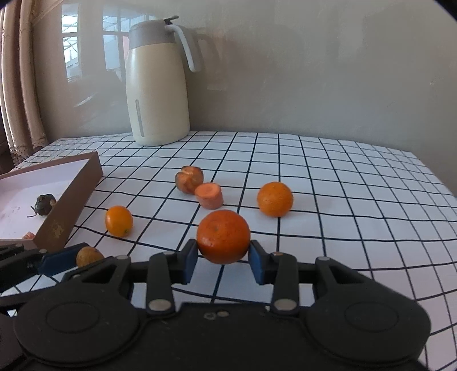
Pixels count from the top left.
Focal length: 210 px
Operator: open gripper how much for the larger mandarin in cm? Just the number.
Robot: 4
